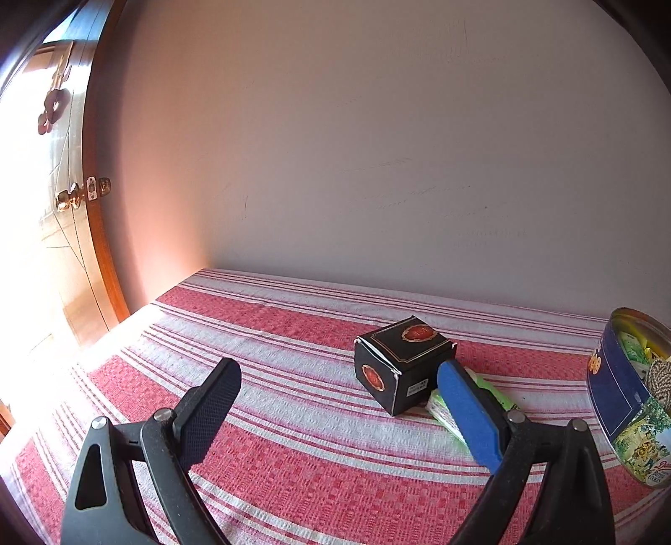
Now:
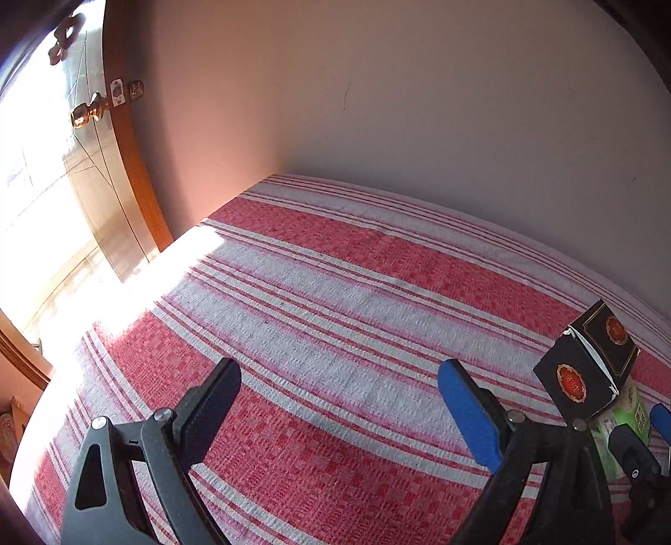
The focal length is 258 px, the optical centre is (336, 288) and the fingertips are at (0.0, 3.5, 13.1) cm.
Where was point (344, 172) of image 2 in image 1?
[251, 265]
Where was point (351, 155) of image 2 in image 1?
[252, 251]
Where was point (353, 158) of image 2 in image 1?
[254, 254]
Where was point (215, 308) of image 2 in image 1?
[170, 360]
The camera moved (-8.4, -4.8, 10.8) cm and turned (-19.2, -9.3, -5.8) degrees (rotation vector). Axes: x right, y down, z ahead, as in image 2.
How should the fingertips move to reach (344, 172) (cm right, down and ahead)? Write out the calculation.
In image 1: (251, 265)
Lens distortion: too large to triangulate
Estimated depth: about 32.0 cm
Right of the camera: about 1.1 cm
Down from the camera: about -15.5 cm
Offset = (right, down, depth) - fingertips = (1.1, -15.5, 32.0) - (0.0, 3.5, 13.1) = (1.1, -19.0, 18.9) cm
Between the fingers? no
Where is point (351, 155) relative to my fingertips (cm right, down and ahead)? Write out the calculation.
In image 1: (252, 251)
Lens distortion: too large to triangulate
Estimated depth: about 29.8 cm
Right of the camera: about 1.9 cm
Down from the camera: about -17.0 cm
Offset = (right, down, depth) - fingertips = (1.9, -17.0, 29.8) - (0.0, 3.5, 13.1) = (1.9, -20.5, 16.7) cm
Between the fingers? no
